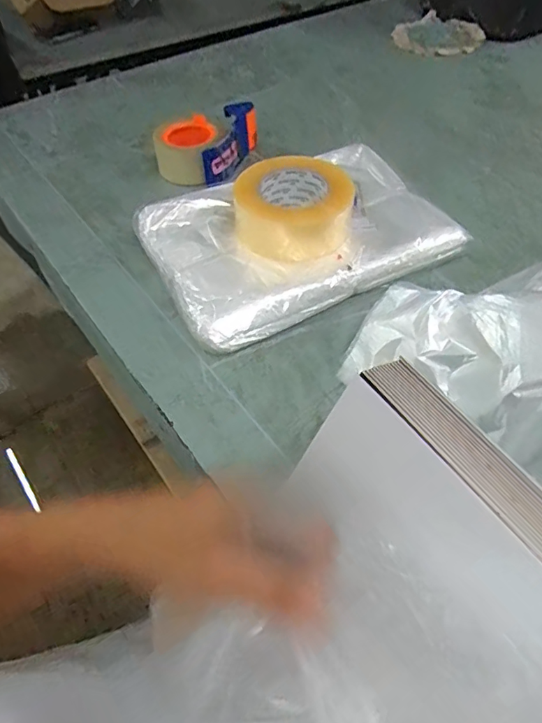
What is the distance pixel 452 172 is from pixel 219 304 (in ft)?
1.509

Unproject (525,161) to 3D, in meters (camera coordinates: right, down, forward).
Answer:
(0.383, -0.300, 0.731)

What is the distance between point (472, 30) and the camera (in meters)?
1.072

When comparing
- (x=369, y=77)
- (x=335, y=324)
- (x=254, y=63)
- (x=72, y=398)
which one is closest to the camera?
(x=335, y=324)

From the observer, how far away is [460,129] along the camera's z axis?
31.62 inches

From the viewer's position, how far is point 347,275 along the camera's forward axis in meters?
0.536

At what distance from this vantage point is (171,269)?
21.50 inches

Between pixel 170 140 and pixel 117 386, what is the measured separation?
2.243 ft

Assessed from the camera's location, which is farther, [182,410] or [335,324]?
[335,324]

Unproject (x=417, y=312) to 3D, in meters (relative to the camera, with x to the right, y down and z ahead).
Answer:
(0.135, -0.045, 0.449)

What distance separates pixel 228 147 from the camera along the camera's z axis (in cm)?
69.7

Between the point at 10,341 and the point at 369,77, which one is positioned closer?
the point at 369,77

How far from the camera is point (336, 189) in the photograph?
0.533 meters

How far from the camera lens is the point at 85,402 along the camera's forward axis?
5.372ft

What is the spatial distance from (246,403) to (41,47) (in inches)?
65.90

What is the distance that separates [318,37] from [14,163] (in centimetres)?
70.8

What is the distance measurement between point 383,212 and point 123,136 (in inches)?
19.65

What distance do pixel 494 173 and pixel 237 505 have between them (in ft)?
2.288

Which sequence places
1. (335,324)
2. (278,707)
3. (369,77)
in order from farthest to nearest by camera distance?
(369,77) > (335,324) > (278,707)

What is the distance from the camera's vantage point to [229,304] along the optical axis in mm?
501

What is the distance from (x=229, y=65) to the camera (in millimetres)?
996

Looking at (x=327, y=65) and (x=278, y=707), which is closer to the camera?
(x=278, y=707)

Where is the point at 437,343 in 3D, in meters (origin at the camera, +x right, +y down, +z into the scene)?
(0.149, -0.016, 0.435)
